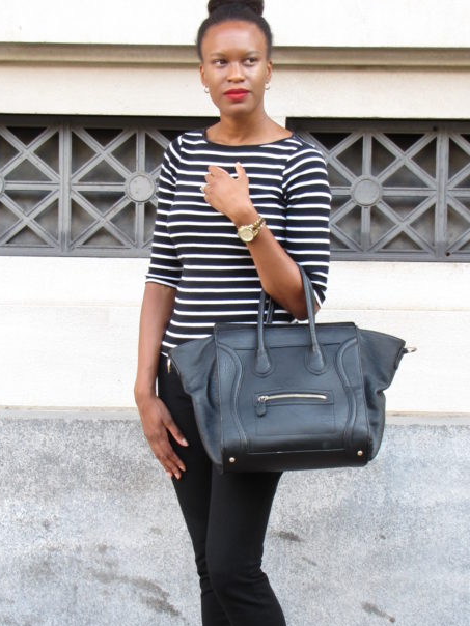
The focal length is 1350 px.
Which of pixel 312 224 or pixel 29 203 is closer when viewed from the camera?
pixel 312 224

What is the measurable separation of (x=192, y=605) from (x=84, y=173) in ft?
4.88

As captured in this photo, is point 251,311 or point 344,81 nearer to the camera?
point 251,311

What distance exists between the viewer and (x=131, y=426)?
14.0 feet

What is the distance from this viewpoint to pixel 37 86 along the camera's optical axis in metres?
4.52

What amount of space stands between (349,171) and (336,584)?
1377 mm

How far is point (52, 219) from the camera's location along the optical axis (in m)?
4.62

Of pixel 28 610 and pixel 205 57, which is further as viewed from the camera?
pixel 28 610

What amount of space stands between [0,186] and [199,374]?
1562 millimetres

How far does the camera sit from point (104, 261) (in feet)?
14.8

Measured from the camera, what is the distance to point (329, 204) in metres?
3.53

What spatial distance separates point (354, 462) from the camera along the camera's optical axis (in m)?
3.28

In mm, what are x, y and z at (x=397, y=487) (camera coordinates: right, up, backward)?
(513, -551, -4249)

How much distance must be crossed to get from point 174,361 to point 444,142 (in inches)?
63.8

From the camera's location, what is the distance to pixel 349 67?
4.50 m

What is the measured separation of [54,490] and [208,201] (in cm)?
135

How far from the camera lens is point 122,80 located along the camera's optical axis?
4508mm

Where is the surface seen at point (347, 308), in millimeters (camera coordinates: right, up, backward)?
(369, 15, -4459)

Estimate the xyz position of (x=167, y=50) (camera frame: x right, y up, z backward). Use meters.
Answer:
(-0.22, 0.86, -4.44)

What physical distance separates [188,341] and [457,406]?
1.30 m

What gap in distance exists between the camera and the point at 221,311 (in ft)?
11.4
